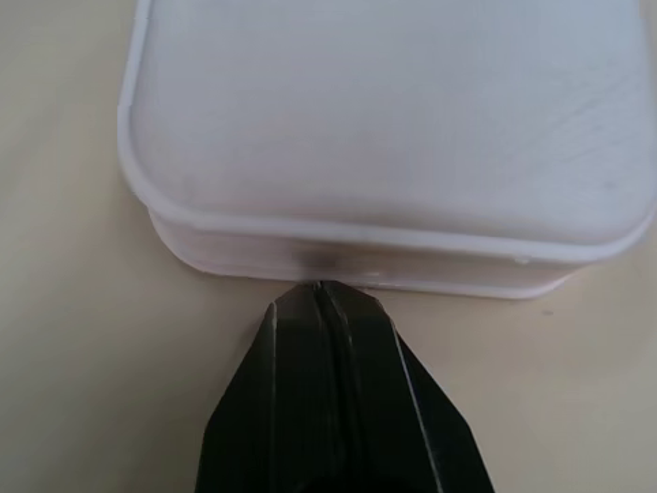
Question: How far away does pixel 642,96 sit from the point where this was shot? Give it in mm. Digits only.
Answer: 95

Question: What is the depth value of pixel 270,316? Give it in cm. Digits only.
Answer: 7.3

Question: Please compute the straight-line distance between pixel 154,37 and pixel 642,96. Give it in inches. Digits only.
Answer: 3.2

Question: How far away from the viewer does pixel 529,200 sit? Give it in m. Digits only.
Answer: 0.085

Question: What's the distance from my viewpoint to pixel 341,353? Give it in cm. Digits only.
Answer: 6.7

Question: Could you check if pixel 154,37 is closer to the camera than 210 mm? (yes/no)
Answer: Yes.

